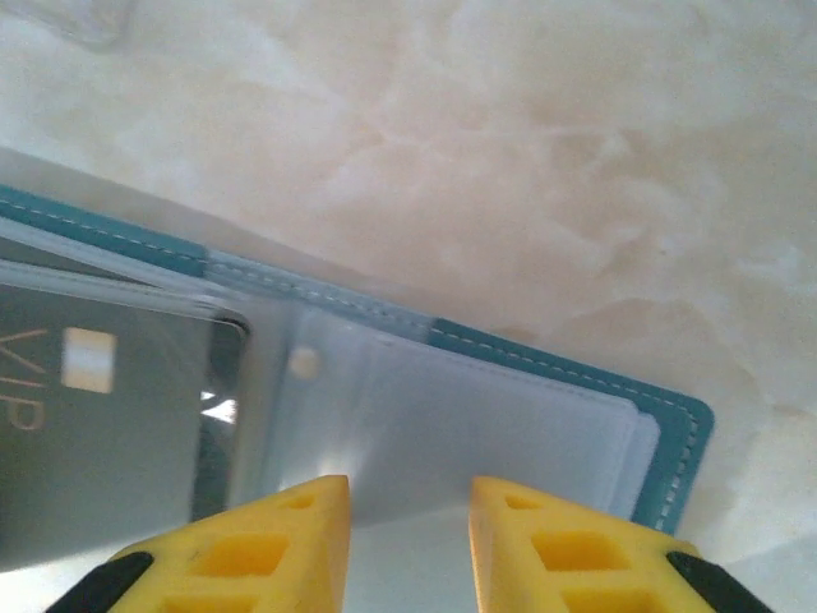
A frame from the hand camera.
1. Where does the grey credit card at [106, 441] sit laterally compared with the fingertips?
Left 2.2 in
